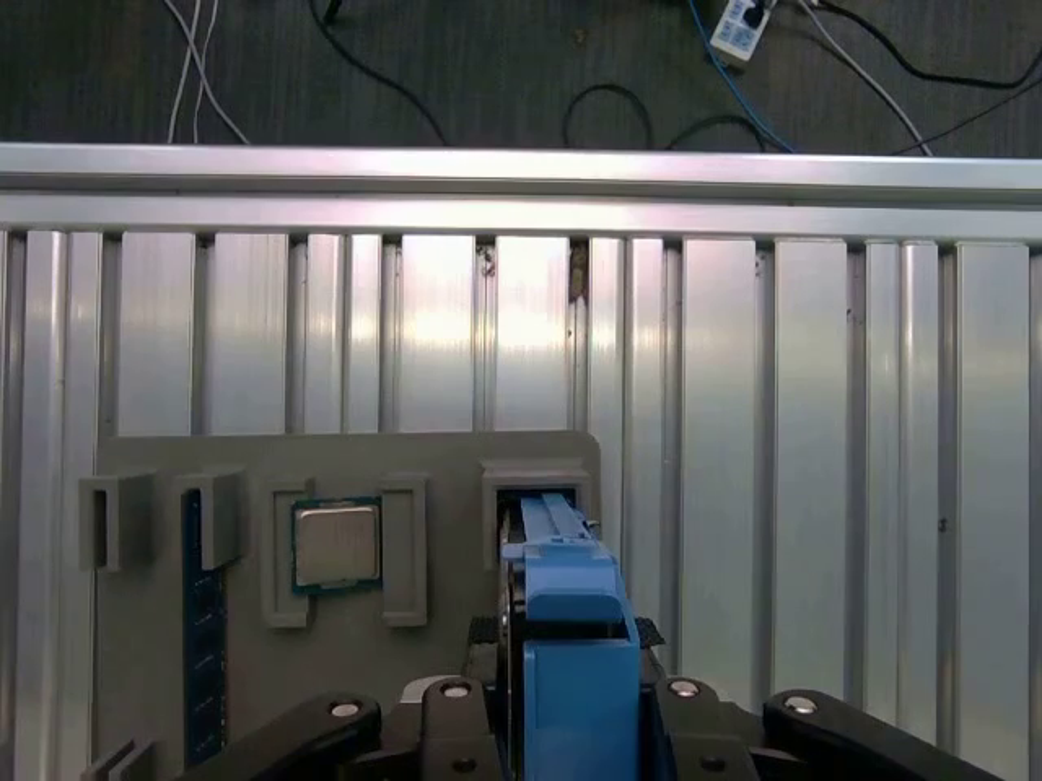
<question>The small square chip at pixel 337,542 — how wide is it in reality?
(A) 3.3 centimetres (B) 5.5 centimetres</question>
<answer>(A)</answer>
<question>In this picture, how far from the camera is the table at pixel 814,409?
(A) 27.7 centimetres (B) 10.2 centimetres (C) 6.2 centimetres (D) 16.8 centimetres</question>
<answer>(A)</answer>
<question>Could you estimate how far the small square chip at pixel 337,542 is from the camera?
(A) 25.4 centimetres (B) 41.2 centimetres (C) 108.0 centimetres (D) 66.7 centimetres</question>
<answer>(A)</answer>
